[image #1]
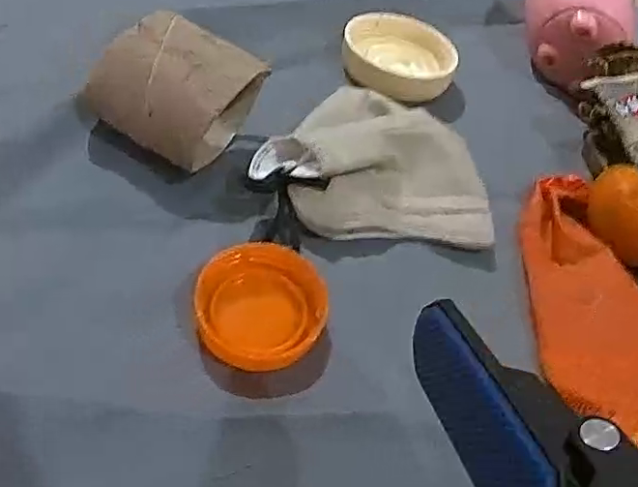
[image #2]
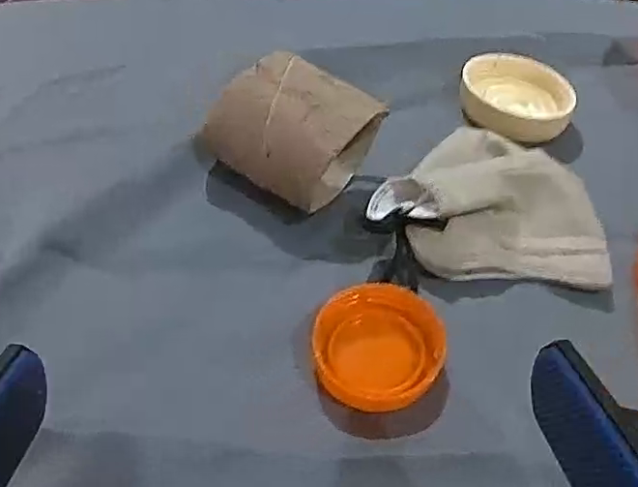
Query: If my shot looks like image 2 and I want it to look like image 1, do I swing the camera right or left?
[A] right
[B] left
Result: A
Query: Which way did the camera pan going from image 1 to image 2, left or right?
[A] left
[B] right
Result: A
